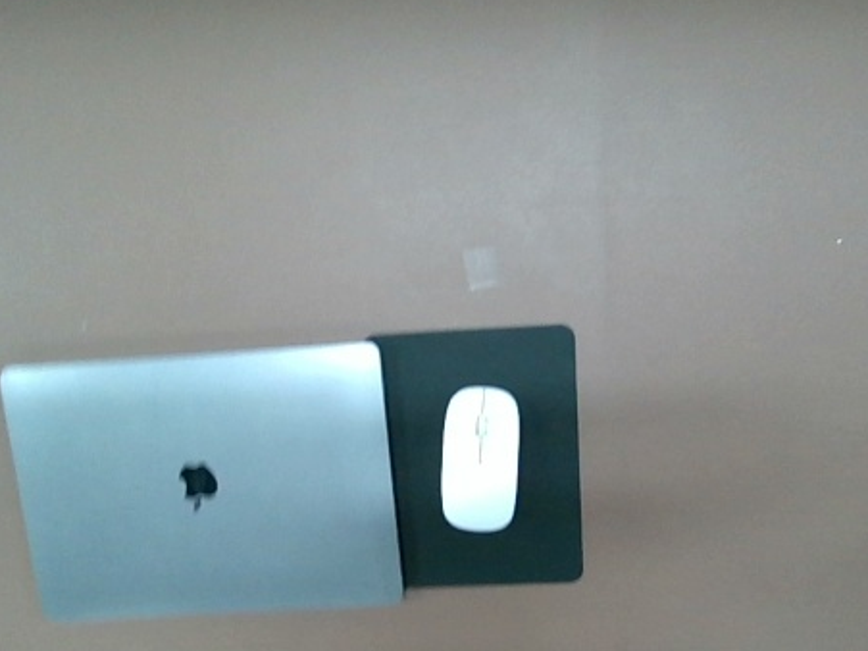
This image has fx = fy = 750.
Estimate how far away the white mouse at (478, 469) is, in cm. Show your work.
Real span ≈ 11.6 cm
Edge pixels: (476, 532), (483, 386)
Span in the image = sqrt((483 - 476)^2 + (532 - 386)^2) = 146 px
Distance = focal length * real span / span in the image = 750 * 11.6 / 146 = 59.6 cm
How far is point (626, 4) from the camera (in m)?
0.524
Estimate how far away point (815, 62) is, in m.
0.526
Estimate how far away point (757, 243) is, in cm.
55.0
